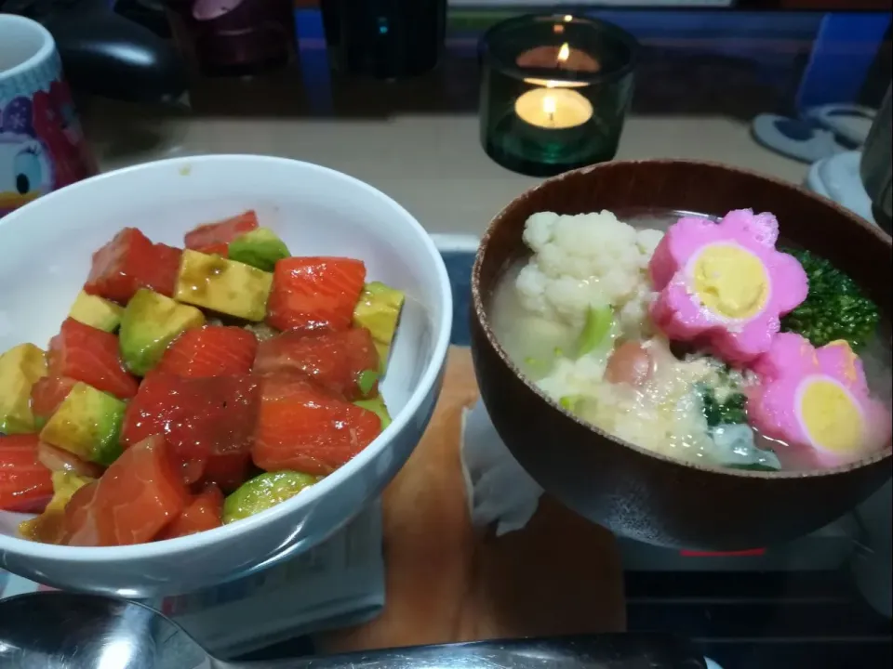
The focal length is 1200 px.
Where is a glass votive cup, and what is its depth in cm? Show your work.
Pixel: (554, 92)
Edges: (504, 166), (603, 21)
Size in the image = √((603 - 504)² + (166 - 21)²) = 176 px
Actual size ≈ 7.1 cm
Depth = focal length × actual size / size in the image = 1200 × 7.1 / 176 = 48.4 cm
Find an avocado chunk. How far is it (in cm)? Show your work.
Pixel: (264, 493)
Edges: (223, 510), (319, 477)
Size in the image = √((319 - 223)² + (510 - 477)²) = 102 px
Actual size ≈ 2.7 cm
Depth = focal length × actual size / size in the image = 1200 × 2.7 / 102 = 31.8 cm
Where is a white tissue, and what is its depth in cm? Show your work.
Pixel: (494, 477)
Edges: (468, 409), (514, 529)
Size in the image = √((514 - 468)² + (529 - 409)²) = 129 px
Actual size ≈ 4.0 cm
Depth = focal length × actual size / size in the image = 1200 × 4.0 / 129 = 37.2 cm
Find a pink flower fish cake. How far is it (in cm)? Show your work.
Pixel: (725, 283)
Edges: (650, 263), (797, 304)
Size in the image = √((797 - 650)² + (304 - 263)²) = 153 px
Actual size ≈ 4.2 cm
Depth = focal length × actual size / size in the image = 1200 × 4.2 / 153 = 32.9 cm
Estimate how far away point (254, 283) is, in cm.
36.6
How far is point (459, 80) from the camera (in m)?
0.548
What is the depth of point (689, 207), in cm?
36.6
